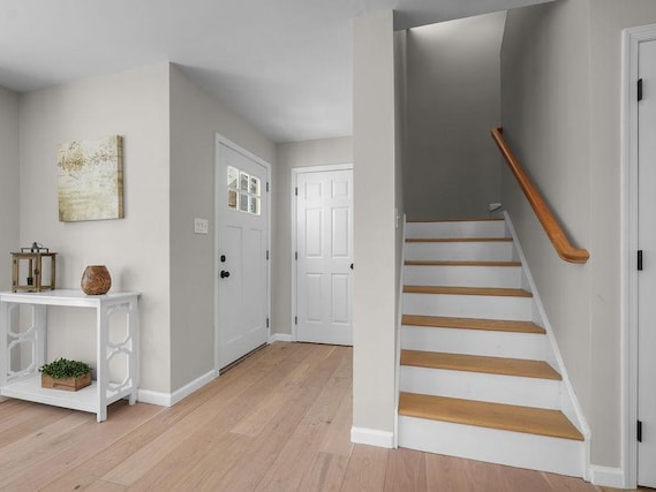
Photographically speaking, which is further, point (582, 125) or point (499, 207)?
point (499, 207)

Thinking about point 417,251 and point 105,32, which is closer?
point 105,32

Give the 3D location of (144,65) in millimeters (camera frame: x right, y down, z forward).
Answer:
(-1311, -1294, 2332)

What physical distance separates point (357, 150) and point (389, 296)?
0.83 meters

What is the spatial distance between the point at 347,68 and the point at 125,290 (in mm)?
2279

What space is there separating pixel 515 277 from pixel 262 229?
253 cm

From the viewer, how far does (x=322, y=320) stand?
149 inches

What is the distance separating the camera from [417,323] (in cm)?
214

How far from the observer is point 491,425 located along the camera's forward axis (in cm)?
161

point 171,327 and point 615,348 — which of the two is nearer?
point 615,348

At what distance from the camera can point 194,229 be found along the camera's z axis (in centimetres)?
254

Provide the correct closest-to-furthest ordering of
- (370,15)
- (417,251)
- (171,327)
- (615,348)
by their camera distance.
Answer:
(615,348) → (370,15) → (171,327) → (417,251)

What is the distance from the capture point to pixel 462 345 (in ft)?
6.81

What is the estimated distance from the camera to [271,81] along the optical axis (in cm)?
255

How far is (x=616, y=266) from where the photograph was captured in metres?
1.48

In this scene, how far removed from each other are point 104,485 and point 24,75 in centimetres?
281

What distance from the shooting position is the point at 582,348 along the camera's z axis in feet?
5.12

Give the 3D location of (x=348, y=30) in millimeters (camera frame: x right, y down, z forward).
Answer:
(124, -1291, 1951)

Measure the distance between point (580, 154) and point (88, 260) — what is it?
320 cm

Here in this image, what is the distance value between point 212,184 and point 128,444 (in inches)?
74.5

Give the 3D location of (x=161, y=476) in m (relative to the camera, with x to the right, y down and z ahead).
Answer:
(-0.79, 1.10, 1.55)

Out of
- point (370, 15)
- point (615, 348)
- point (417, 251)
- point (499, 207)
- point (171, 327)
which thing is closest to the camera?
point (615, 348)

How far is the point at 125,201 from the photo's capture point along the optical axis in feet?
7.75
